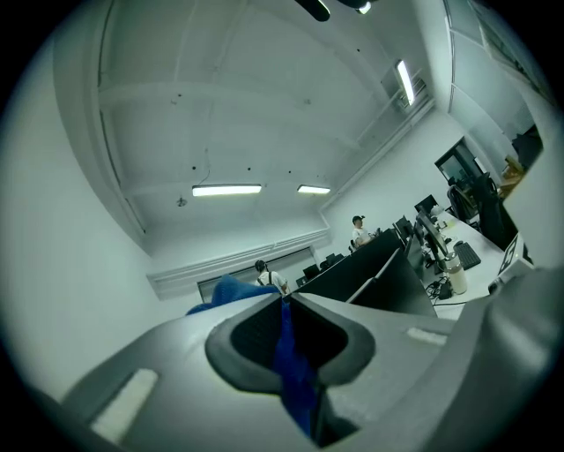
From the viewpoint of this photo, the surface at (343, 131) is 2.48 meters away.
The distance between the lens and the surface at (311, 274) is 3.23 meters.
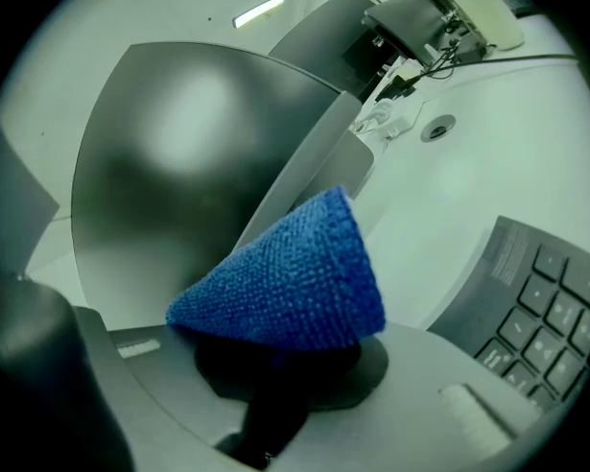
From the viewpoint of this photo, the surface at (351, 186) is 0.24 meters away.
The distance between the lens and the surface at (397, 195) is 0.17 meters.
